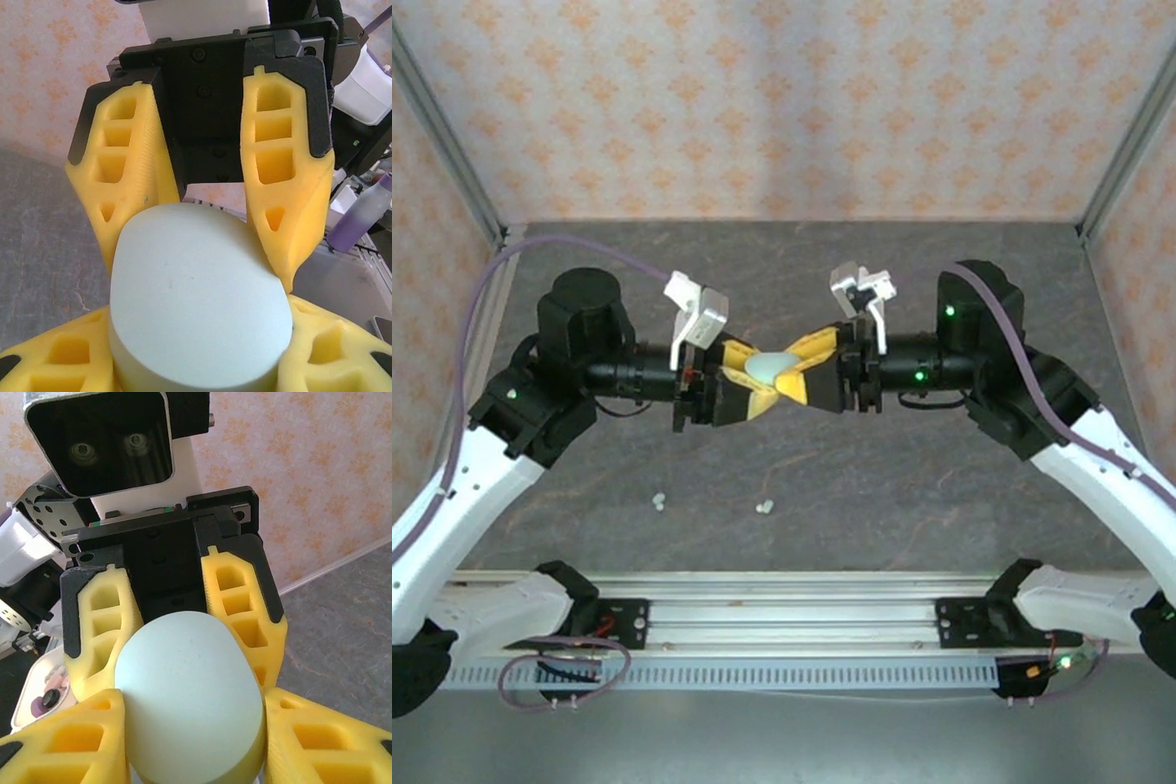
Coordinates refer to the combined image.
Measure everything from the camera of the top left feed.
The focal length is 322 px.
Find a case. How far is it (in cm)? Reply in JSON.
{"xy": [198, 303], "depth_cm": 6.7}
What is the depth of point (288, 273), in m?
0.077
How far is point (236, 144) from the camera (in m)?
0.149
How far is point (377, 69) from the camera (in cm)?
32.3
